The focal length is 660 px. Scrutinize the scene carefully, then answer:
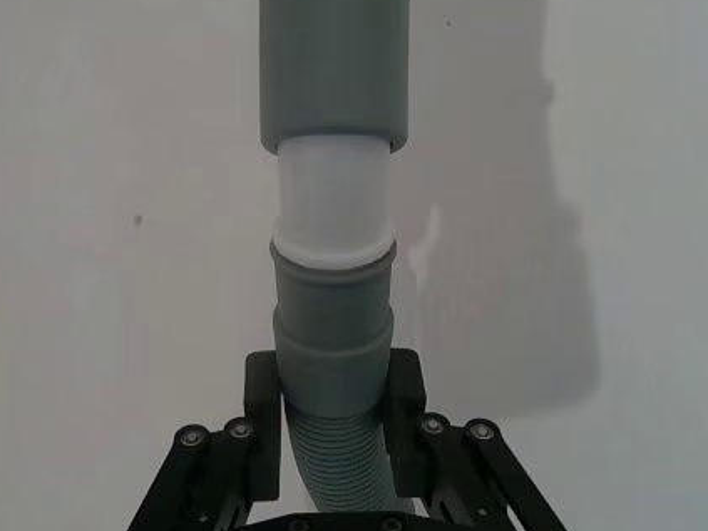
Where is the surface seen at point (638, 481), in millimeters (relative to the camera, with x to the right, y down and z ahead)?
(80, 61, 189)

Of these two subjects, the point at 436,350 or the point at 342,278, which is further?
the point at 436,350

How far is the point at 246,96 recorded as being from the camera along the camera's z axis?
275 millimetres

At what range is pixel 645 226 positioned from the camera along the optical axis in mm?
205

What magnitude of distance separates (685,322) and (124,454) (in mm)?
206

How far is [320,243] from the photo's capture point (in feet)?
0.48

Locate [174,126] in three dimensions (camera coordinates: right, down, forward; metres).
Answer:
(-0.079, -0.061, 0.287)

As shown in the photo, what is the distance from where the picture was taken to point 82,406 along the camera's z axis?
0.27 metres

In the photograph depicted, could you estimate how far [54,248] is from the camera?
299 millimetres

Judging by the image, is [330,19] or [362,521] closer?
[362,521]

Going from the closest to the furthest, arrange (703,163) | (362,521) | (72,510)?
(362,521)
(703,163)
(72,510)

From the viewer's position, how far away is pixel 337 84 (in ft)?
0.46

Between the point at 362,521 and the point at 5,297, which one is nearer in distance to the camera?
the point at 362,521

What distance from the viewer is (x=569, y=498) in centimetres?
19.4

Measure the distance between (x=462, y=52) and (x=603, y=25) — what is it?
46 millimetres

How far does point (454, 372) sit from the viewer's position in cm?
21.5

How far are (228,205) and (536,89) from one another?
12.3 cm

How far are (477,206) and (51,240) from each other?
19.9cm

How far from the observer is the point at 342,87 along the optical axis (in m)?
0.14

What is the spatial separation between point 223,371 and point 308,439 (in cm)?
9.8

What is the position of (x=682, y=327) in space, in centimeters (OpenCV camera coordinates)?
(9.4, 1.8, 19.5)

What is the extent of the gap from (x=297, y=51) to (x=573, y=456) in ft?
0.46

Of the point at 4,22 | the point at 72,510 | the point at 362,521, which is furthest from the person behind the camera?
the point at 4,22
